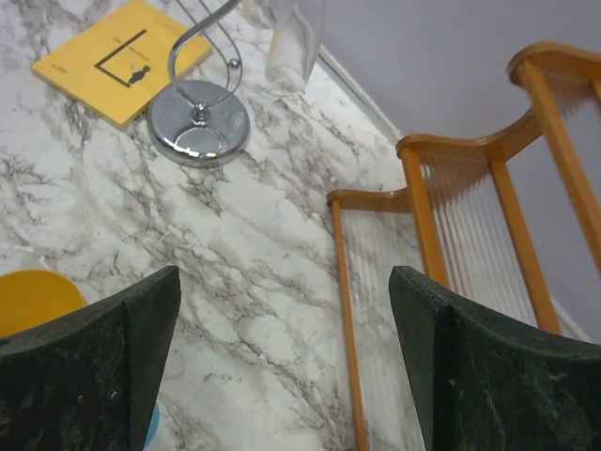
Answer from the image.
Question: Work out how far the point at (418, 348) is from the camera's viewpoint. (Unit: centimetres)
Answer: 11.6

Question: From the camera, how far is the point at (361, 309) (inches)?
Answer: 19.7

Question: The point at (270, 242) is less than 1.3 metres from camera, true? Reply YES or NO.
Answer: YES

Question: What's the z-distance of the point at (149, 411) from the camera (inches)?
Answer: 4.6

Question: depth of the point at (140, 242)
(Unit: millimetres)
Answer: 457

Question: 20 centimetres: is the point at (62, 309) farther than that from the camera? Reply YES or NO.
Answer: YES

